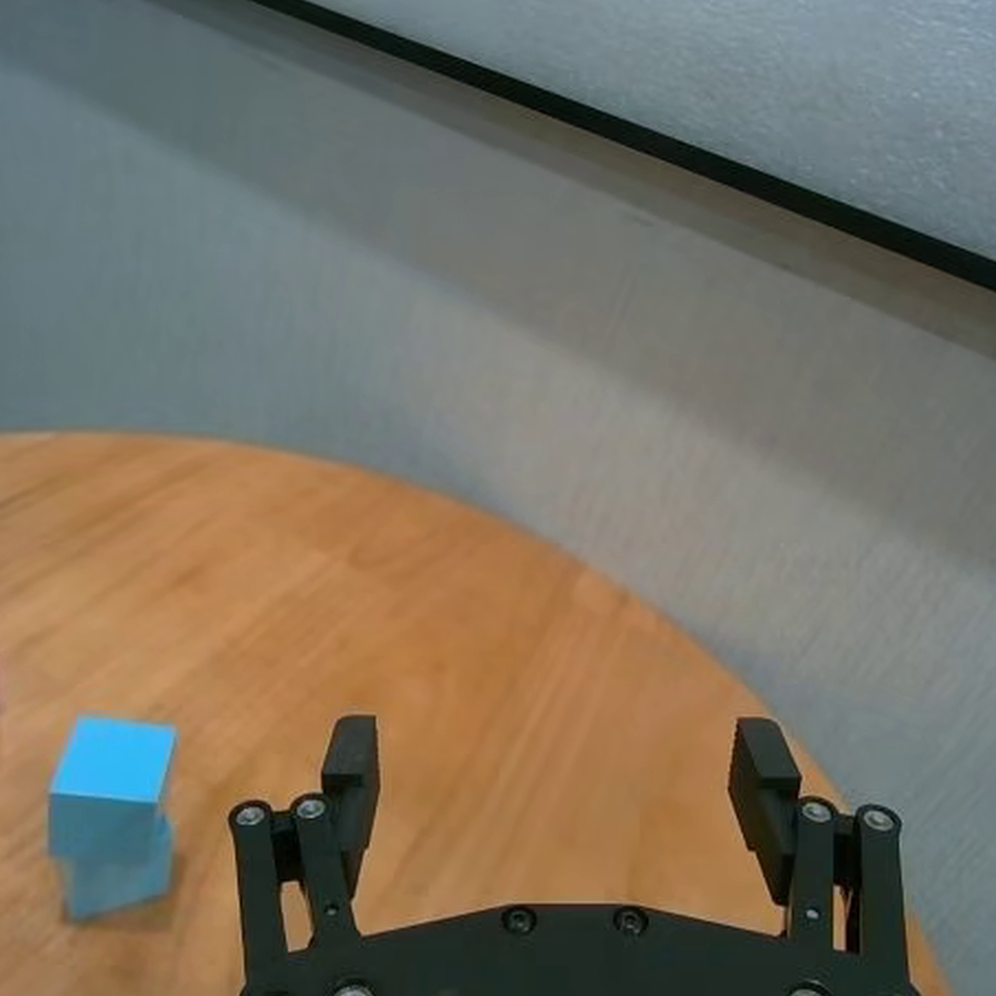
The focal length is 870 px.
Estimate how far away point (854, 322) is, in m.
0.422
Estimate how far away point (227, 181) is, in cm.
64.1
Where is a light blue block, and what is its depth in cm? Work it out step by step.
Location: (111, 781)
Endpoints: (97, 858), (120, 719)
Size in pixels = sqrt((120 - 97)**2 + (858 - 719)**2) = 141 px
Real size ~ 4.1 cm
Distance from the camera = focal length * real size / size in pixels = 870 * 4.1 / 141 = 25.3 cm
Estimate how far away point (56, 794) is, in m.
0.245
